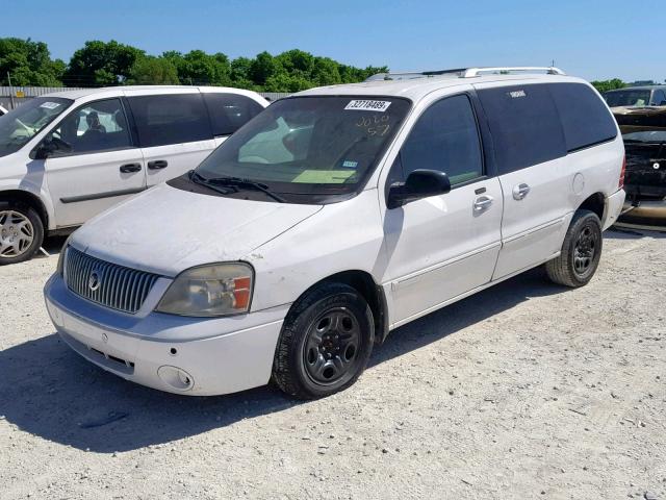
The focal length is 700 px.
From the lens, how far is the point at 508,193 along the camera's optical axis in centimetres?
491

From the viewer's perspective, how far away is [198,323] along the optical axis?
11.5 ft

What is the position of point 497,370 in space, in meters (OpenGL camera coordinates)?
(1.05, -0.77, -4.45)

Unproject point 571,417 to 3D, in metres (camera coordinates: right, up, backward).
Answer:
(1.32, -0.92, -3.84)

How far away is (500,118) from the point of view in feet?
16.5

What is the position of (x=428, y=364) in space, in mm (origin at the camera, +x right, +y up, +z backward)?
(622, -745, -4551)

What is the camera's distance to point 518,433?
12.0 feet

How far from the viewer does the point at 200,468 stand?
3.38m

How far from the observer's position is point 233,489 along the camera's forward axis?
126 inches

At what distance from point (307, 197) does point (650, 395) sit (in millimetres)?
2320

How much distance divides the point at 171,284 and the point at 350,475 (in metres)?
1.29

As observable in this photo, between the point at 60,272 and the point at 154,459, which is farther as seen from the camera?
the point at 60,272

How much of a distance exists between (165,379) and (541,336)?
275 centimetres

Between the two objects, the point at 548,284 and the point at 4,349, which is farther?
the point at 548,284

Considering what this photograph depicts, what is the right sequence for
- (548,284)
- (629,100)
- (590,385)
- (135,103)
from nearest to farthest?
(590,385)
(548,284)
(135,103)
(629,100)

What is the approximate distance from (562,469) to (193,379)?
1871 mm

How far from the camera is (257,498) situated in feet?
10.3

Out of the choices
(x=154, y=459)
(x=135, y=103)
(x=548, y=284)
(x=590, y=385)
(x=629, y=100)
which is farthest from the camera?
(x=629, y=100)

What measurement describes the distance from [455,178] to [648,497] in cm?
226

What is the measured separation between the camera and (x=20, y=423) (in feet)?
12.6

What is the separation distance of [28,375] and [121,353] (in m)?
1.16

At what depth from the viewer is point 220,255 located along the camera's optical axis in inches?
141

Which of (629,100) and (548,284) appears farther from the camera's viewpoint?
(629,100)
